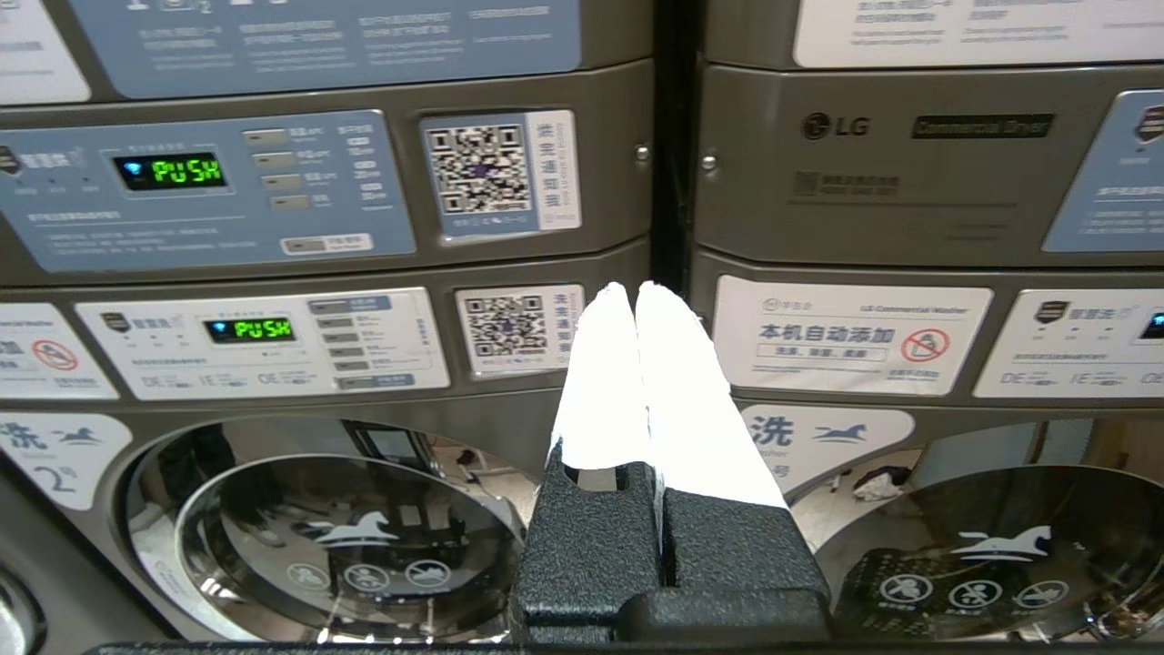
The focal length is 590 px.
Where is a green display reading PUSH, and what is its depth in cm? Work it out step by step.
Position in the image: (185, 170)
Edge pixels: (119, 175), (221, 169)
Span in pixels = √((221 − 119)² + (175 − 169)²) = 102 px
Actual span ≈ 6.9 cm
Depth = focal length × actual span / span in pixels = 590 × 6.9 / 102 = 39.9 cm
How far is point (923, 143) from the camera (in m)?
0.368
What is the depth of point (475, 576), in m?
0.748
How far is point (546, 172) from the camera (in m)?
0.412
